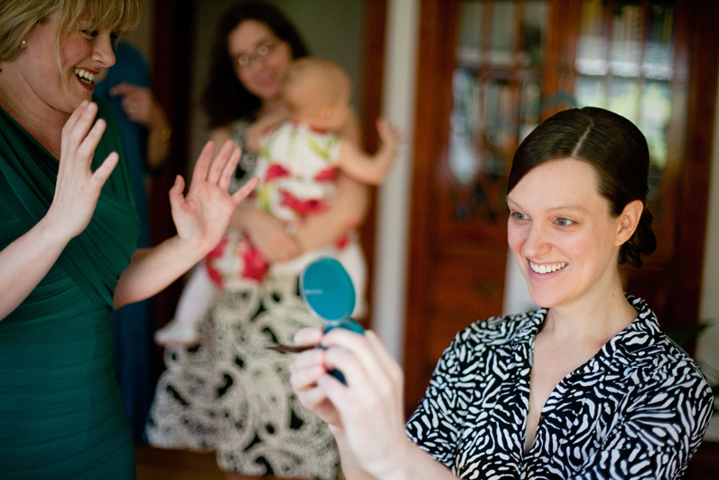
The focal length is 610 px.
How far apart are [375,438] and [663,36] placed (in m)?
2.85

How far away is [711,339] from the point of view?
2.73 metres

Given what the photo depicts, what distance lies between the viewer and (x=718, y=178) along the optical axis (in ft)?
9.30

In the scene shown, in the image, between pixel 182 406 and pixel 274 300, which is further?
pixel 182 406

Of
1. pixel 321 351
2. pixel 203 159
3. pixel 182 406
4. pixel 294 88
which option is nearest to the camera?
pixel 321 351

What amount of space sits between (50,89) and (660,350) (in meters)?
1.14

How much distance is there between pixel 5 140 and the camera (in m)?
0.98

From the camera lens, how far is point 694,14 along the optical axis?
9.25 feet

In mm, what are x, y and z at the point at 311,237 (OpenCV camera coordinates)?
(-181, -10, 2297)

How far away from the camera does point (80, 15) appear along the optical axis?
3.36 ft

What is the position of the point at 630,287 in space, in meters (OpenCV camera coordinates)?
(1.29, 0.22, 2.91)

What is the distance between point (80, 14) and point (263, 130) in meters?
1.30

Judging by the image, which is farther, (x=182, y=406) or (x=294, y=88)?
(x=182, y=406)

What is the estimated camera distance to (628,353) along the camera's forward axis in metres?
1.06

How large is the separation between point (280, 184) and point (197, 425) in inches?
49.2

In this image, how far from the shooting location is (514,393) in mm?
1130

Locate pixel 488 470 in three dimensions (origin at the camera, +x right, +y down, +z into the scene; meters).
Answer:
(0.22, 0.39, 1.04)

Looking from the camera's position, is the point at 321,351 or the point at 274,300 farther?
the point at 274,300

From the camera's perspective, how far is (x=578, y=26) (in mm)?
2955

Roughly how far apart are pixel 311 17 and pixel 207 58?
674 mm

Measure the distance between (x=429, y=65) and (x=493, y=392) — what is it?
235 cm

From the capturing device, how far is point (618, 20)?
2.94 meters

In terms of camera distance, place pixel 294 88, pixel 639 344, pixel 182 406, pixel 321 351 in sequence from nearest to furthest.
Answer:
pixel 321 351 < pixel 639 344 < pixel 294 88 < pixel 182 406
